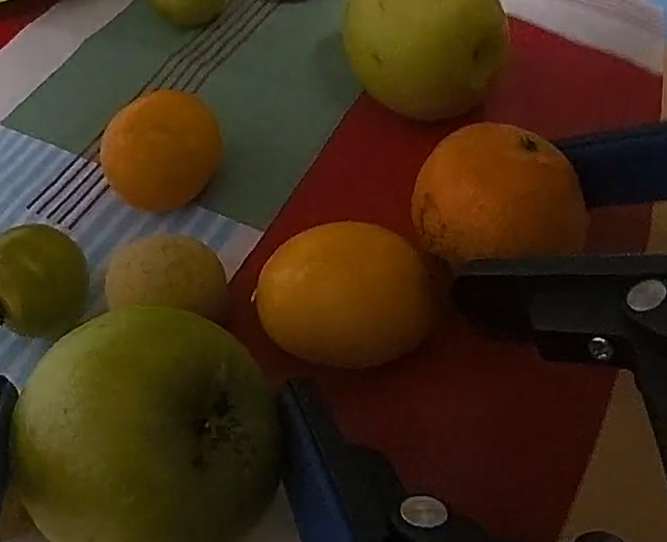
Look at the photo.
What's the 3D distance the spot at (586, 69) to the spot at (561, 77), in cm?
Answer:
1.3 centimeters
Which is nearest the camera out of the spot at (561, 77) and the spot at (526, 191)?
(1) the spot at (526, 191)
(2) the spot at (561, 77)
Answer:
(1) the spot at (526, 191)
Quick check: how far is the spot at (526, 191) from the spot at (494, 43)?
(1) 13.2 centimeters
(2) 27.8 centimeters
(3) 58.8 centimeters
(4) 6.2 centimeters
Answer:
(4) 6.2 centimeters
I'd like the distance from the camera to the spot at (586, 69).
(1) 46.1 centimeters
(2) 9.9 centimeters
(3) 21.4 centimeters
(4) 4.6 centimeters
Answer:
(3) 21.4 centimeters
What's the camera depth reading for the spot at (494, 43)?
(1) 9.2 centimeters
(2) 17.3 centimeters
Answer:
(2) 17.3 centimeters
